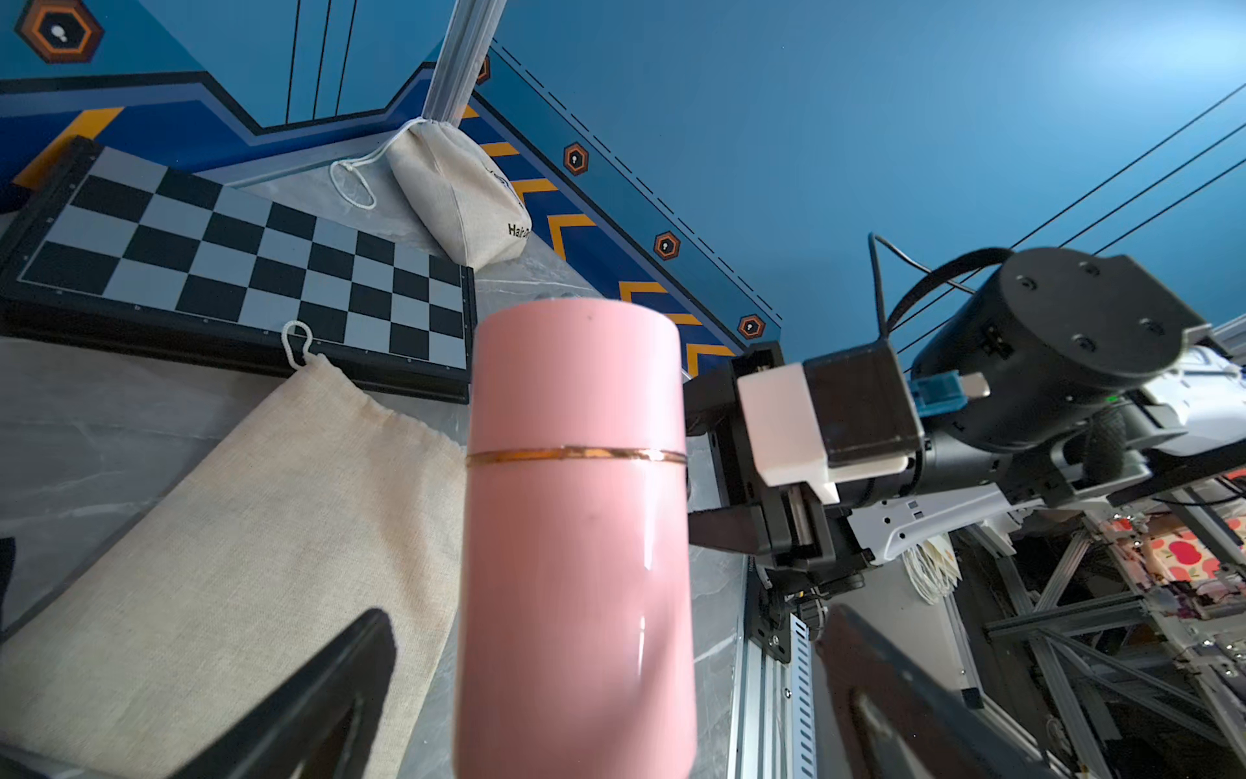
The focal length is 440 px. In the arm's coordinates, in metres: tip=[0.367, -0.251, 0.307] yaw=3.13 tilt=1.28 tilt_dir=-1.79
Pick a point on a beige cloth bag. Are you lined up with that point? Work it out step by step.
Beige cloth bag: at (309, 526)
Going straight down, the gripper lands at: (610, 629)
Offset right in the picture ≈ -0.073 m
Offset up in the picture ≈ 0.120 m
Picture right, in the arm's axes = (cos(yaw), sin(yaw)) = (cos(3.13), sin(3.13)) = (-1.000, 0.012)
Picture up, in the arm's axes = (-sin(yaw), cos(yaw)) = (-0.012, -1.000)
Move = offset right × picture right + offset up × picture up = -0.073 × (-1.000, 0.012) + 0.120 × (-0.012, -1.000) = (0.072, -0.121) m
New position = tip + move = (0.367, -0.251) + (0.072, -0.121) = (0.439, -0.372) m
Distance to move = √(0.072² + (-0.121)²) = 0.141 m
Lined up (within 0.02 m)? 0.141 ≥ 0.02, so no
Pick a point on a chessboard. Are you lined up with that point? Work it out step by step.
Chessboard: at (149, 261)
Going straight down, the gripper lands at: (610, 629)
Offset right in the picture ≈ -0.240 m
Offset up in the picture ≈ 0.253 m
Picture right, in the arm's axes = (cos(yaw), sin(yaw)) = (cos(3.13), sin(3.13)) = (-1.000, 0.012)
Picture up, in the arm's axes = (-sin(yaw), cos(yaw)) = (-0.012, -1.000)
Move = offset right × picture right + offset up × picture up = -0.240 × (-1.000, 0.012) + 0.253 × (-0.012, -1.000) = (0.237, -0.256) m
New position = tip + move = (0.367, -0.251) + (0.237, -0.256) = (0.604, -0.507) m
Distance to move = √(0.237² + (-0.256)²) = 0.349 m
Lined up (within 0.02 m)? 0.349 ≥ 0.02, so no
